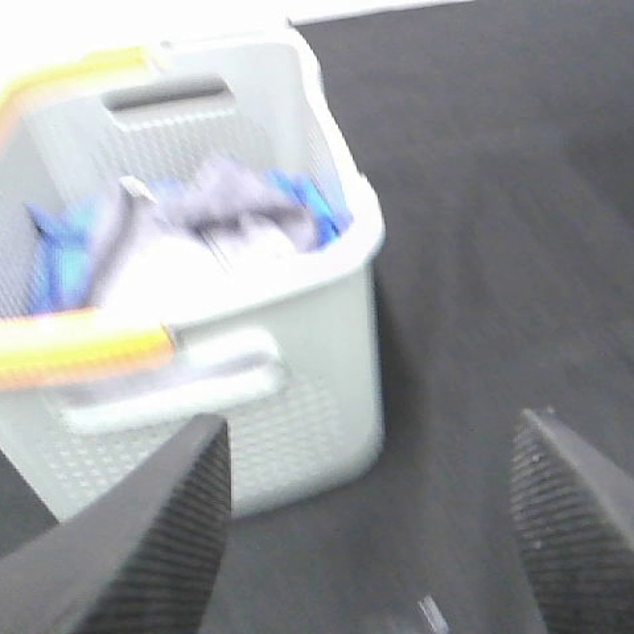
- Answer up or down. In the frame, which way is the orange handle at (61, 345) from the towel at (221, 198)?
- down
- In this photo, with respect to the towel at (221, 198), does the orange handle at (61, 345) appear left or right?
- left
- Is the basket at (304, 383) outside the sphere of radius 400 mm centered on the gripper fingertips? Answer yes or no.
- no
